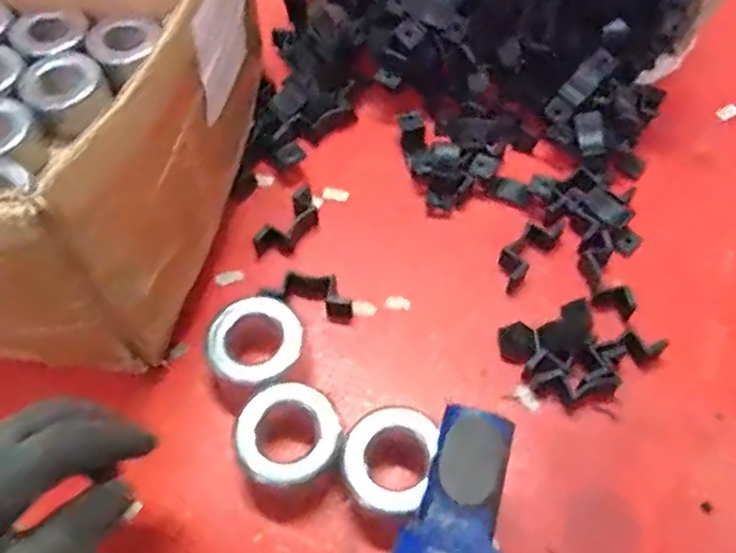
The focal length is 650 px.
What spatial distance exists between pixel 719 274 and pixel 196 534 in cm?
39.1

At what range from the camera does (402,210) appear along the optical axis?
50.2 centimetres

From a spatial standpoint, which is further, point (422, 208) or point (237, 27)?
point (422, 208)

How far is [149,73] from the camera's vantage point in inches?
12.72

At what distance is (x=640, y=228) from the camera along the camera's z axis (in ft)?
1.587

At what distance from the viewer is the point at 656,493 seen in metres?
0.392

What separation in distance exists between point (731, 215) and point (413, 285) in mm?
249

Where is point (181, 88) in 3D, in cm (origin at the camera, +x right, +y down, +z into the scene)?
(-10.2, -10.3, 35.5)

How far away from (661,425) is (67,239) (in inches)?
14.10

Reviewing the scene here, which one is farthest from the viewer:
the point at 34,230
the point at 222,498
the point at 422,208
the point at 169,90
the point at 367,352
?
the point at 422,208

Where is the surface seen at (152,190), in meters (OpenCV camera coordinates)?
(-0.116, -0.046, 0.351)

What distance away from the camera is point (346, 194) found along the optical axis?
508 mm

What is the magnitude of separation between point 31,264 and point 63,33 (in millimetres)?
321

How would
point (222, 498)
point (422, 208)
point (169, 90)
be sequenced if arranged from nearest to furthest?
point (169, 90), point (222, 498), point (422, 208)

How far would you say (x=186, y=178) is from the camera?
379 mm

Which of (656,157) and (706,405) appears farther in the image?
(656,157)

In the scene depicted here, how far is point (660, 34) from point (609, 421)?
29.9 centimetres

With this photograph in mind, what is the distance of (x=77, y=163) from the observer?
0.967 ft

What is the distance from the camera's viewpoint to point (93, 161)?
303mm

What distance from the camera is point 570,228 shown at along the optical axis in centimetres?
47.6

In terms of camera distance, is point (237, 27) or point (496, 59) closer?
point (237, 27)

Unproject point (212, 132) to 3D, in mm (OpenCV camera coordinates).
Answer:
(-97, -89, 405)

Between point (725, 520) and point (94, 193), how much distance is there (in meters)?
0.385
